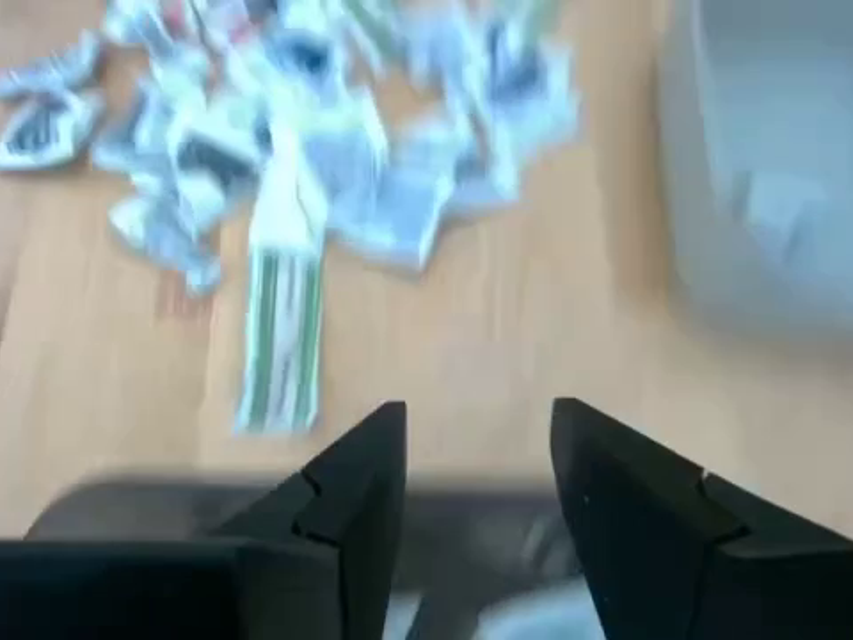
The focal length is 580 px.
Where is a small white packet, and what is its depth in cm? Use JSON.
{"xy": [41, 143], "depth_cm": 28.3}
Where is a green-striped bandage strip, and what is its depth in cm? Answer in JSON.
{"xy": [283, 319], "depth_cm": 25.9}
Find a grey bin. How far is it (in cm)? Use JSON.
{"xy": [823, 91], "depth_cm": 31.0}
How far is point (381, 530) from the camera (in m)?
0.077
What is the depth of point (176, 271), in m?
0.267
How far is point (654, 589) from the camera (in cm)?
6.8
